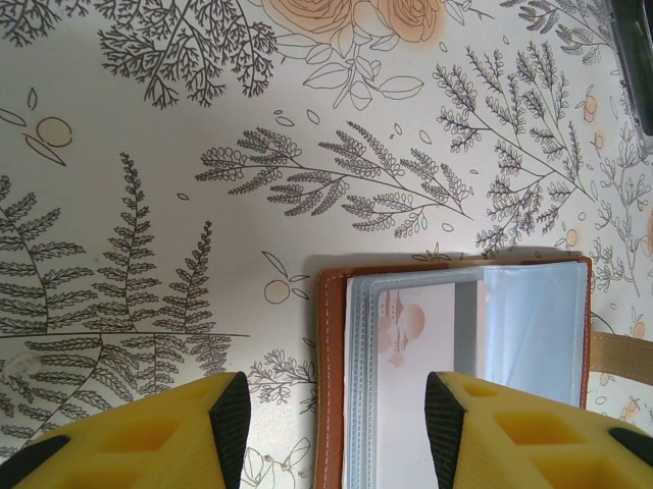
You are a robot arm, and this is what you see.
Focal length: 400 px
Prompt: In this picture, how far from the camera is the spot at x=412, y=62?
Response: That's 0.148 m.

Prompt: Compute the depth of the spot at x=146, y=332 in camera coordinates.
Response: Around 0.110 m.

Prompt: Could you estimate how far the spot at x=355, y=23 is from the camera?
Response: Around 0.136 m.

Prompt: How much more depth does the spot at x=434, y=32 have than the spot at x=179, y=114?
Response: My estimate is 0.041 m.

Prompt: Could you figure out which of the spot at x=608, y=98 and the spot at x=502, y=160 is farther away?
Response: The spot at x=608, y=98 is more distant.

